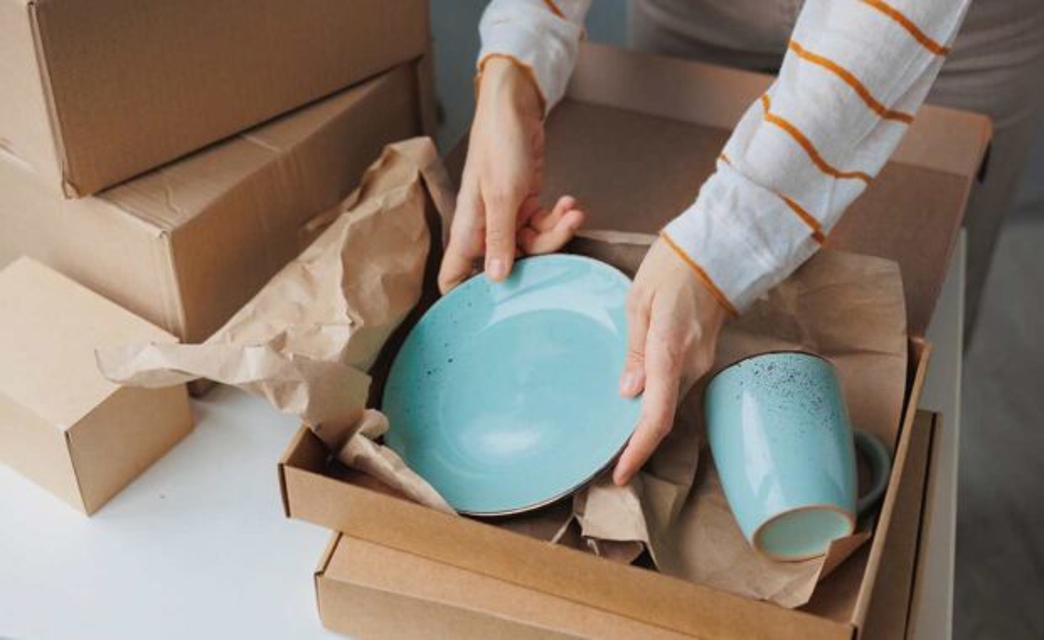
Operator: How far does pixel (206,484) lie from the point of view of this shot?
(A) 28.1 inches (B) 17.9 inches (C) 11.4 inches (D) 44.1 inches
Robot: (D) 44.1 inches
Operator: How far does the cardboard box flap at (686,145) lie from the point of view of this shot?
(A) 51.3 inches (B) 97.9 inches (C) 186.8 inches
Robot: (A) 51.3 inches
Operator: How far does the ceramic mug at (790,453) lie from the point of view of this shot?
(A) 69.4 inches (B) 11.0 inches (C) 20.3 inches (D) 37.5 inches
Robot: (D) 37.5 inches
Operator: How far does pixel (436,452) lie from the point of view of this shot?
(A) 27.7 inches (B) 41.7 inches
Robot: (B) 41.7 inches
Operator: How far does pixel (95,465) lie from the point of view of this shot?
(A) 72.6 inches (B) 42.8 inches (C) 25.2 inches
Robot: (B) 42.8 inches
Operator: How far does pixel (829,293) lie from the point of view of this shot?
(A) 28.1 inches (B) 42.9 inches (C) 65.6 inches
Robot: (B) 42.9 inches
